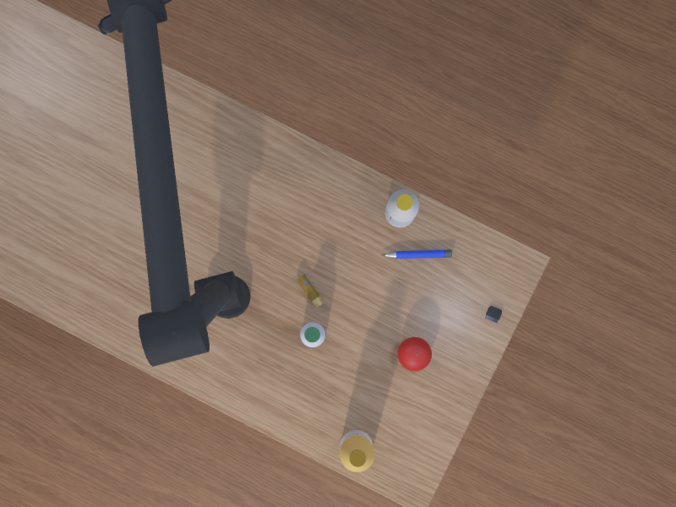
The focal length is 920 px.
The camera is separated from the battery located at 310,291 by 1.84 m.
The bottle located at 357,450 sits 1.64 m from the camera.
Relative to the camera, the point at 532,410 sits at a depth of 2.67 m.
